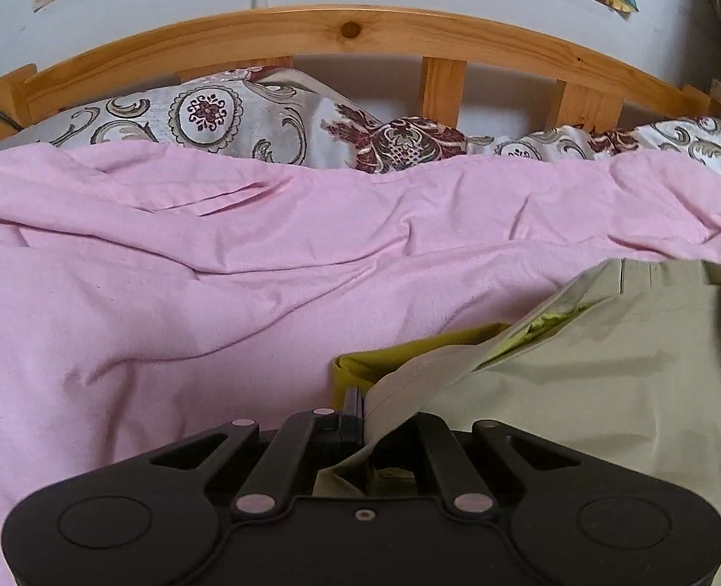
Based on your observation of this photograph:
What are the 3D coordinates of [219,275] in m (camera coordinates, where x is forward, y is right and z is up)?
(0.234, -0.093, 0.012)

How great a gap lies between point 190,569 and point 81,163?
0.26 metres

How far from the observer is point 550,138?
389mm

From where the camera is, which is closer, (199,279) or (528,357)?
(528,357)

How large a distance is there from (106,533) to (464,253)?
0.28 meters

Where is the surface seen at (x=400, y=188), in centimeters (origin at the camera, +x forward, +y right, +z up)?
(32.8, 3.6, 9.5)

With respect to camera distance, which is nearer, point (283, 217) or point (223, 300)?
point (223, 300)

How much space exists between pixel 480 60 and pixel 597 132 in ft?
0.69

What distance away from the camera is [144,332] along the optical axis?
18.4 centimetres

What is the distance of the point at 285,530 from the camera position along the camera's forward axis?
0.169 ft

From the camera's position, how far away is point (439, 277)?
0.866 ft

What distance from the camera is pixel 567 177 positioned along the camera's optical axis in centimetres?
34.4

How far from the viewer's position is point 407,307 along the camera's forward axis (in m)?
0.25

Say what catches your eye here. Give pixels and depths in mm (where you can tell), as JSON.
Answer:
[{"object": "large khaki-green garment", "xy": [584, 362]}, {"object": "pink bedsheet", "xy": [187, 288], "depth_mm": 215}, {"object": "wooden bed rail", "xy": [361, 30], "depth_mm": 321}]

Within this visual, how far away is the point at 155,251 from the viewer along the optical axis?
0.20 m

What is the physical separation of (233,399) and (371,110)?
35.5cm

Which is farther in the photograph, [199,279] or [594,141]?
[594,141]

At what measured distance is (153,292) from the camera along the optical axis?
0.20m
